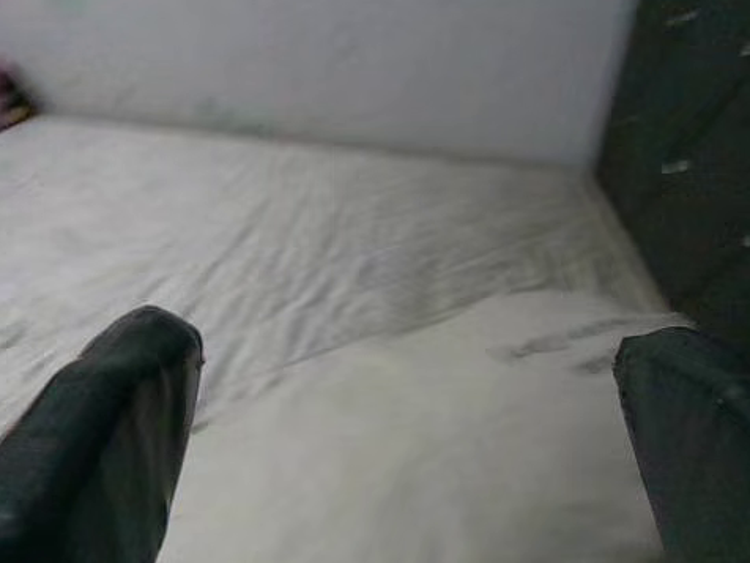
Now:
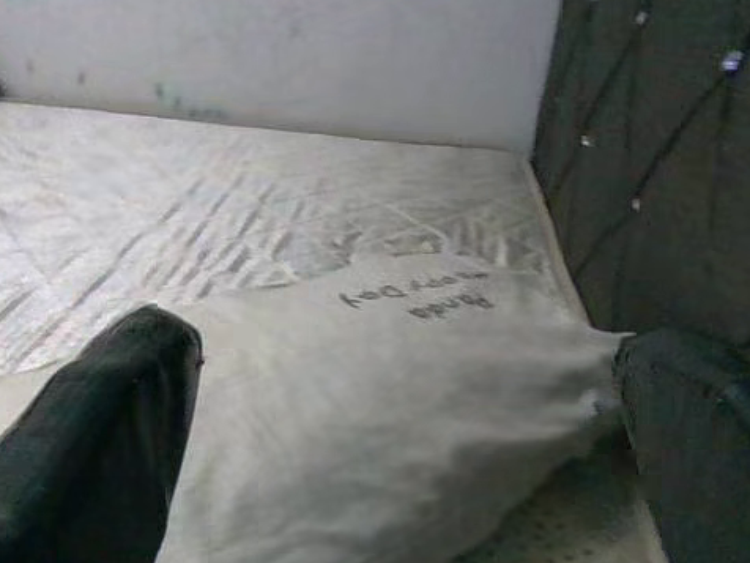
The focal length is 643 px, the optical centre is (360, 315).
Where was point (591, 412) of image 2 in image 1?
out of view
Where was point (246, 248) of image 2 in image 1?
[329, 275]
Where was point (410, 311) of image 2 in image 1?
[573, 367]
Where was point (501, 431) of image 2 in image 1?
hidden
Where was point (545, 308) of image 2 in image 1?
hidden
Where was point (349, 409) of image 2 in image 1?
[546, 485]
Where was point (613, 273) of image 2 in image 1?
[733, 311]
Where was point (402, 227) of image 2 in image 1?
[482, 252]
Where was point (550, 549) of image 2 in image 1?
out of view
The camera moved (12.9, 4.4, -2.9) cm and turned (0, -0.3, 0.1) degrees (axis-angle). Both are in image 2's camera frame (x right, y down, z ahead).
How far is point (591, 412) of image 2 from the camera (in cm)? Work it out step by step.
Same point in image 1: out of view, so can't triangulate
Depth by eye: about 53.2 cm
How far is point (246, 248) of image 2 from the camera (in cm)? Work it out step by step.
Same point in image 1: (329, 275)
Lens distortion: small
With the camera's turn undone = (329, 275) rotated by (0, 0.3, -0.1) degrees = (332, 275)
Parallax in x = 332 - 246 = 86 px
Pixels from centre = 332 - 360 = -28 px
Depth = (focal length * move right - pixels from centre * move ahead) / parallax = (643 * 12.9 - (-28) * (-2.9)) / 86 = (8294.7 - 81.2) / 86 = 8213.5 / 86 = 95.5 cm
